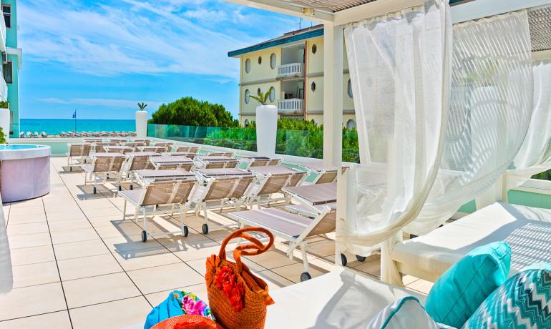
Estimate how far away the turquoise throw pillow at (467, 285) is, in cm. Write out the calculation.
Endpoints: (507, 243), (434, 320)
Physical size ~ 35.9 cm
Apparent size = sqrt((507 - 434)**2 + (320 - 243)**2) = 106 px
Focal length ~ 420 px
Distance from the camera = focal length * physical size / apparent size = 420 * 35.9 / 106 = 142.2 cm
